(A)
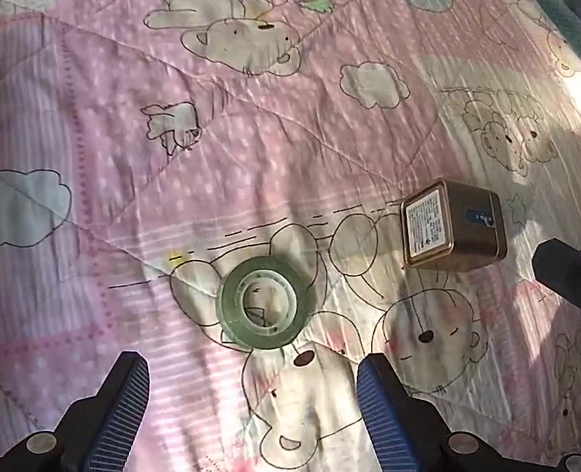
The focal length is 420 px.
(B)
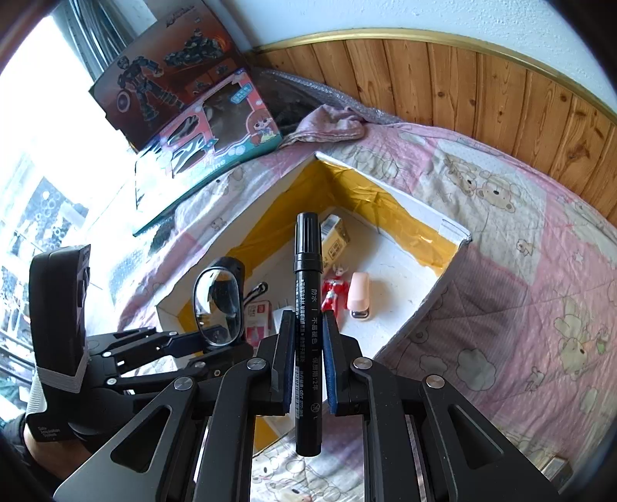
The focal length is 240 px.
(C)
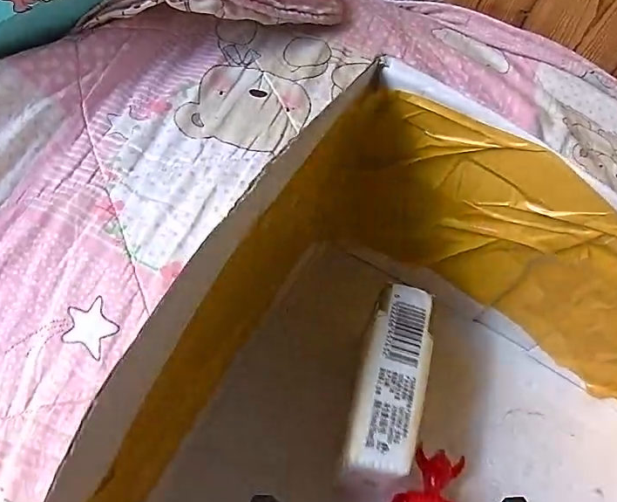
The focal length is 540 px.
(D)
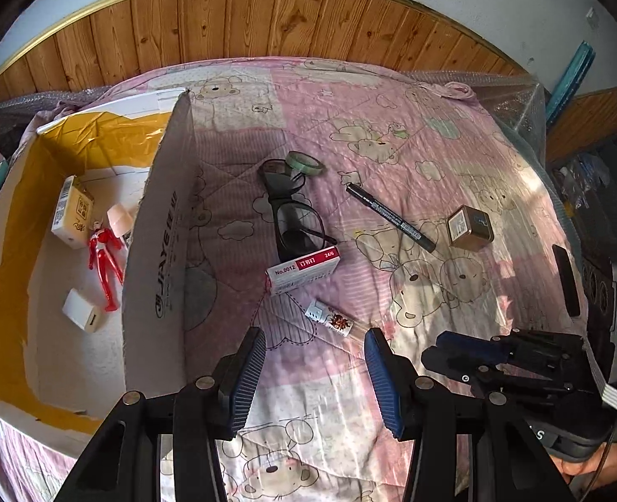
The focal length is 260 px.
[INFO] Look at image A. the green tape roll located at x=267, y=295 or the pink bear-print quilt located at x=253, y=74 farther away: The pink bear-print quilt
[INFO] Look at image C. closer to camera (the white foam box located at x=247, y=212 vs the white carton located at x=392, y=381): The white foam box
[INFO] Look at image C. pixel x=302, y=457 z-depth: 0.219 metres
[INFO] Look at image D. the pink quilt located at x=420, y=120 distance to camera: 0.454 metres
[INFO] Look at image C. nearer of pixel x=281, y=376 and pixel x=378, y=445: Pixel x=378, y=445
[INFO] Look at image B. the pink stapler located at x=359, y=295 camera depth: 0.270 metres
